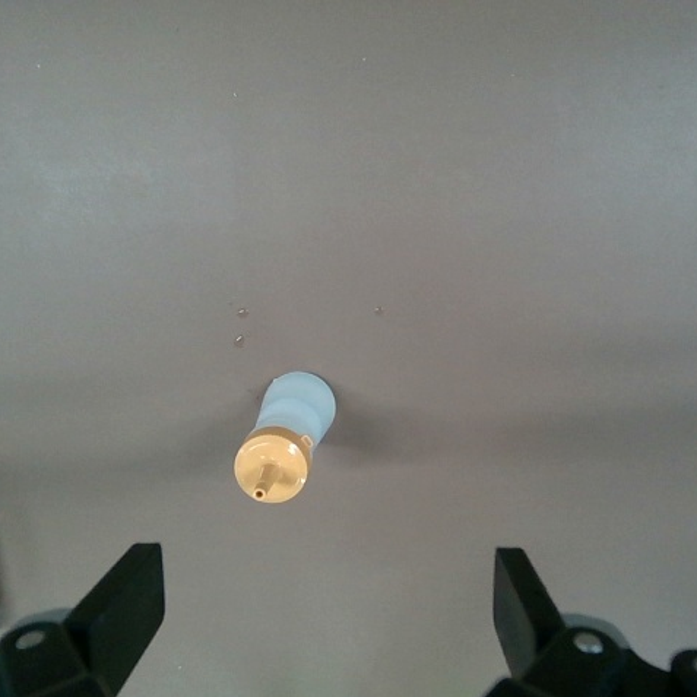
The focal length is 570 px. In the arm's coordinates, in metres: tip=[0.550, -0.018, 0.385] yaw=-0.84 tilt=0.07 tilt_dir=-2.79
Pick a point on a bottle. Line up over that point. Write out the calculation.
Bottle: pixel (297, 412)
Going straight down, the gripper lands at: (364, 343)
Gap right in the picture ≈ -0.054 m
Gap up in the picture ≈ -0.040 m
Picture right, in the arm's axes = (cos(yaw), sin(yaw)) = (cos(-0.84), sin(-0.84)) = (0.667, -0.745)
Picture up, in the arm's axes = (-sin(yaw), cos(yaw)) = (0.745, 0.667)
Move = gap right · picture right + gap up · picture up = -0.054 · (0.667, -0.745) + (-0.040) · (0.745, 0.667) = (-0.066, 0.014) m
Goal = tip + move = (0.550, -0.018) + (-0.066, 0.014) = (0.484, -0.004) m
Distance to move = √((-0.066)² + 0.014²) = 0.067 m
Lined up before the move (within 0.02 m)? 0.067 ≥ 0.02, so no
